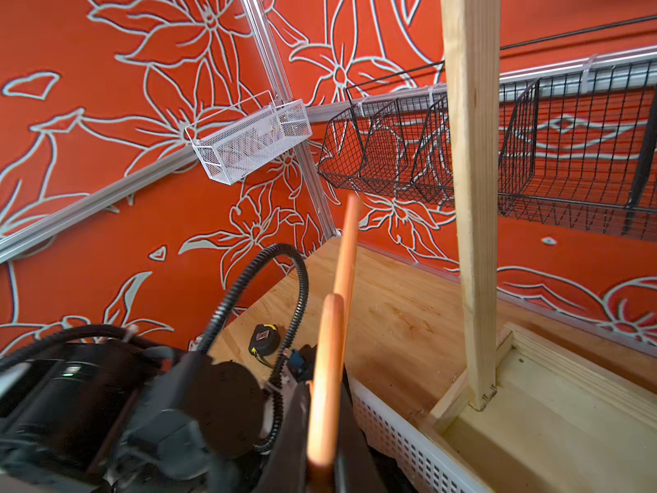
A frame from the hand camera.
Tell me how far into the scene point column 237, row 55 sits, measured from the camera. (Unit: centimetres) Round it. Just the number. 69
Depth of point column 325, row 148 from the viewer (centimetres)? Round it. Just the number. 79
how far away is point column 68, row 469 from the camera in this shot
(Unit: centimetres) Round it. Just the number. 17
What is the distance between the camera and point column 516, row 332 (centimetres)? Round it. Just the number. 48
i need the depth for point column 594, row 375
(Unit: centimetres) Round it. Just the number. 40
